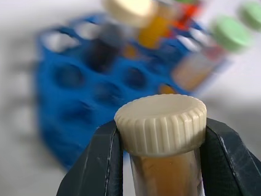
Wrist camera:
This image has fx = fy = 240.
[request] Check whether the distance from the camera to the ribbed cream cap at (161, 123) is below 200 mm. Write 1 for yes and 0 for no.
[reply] 1
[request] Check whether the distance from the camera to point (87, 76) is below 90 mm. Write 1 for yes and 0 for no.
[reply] 0
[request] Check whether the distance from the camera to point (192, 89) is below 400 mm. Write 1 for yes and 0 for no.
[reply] 1
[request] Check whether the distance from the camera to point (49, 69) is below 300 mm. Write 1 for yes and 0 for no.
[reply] 1
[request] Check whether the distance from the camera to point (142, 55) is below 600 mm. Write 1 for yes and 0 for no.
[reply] 1
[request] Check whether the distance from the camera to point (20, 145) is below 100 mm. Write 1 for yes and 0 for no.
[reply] 0
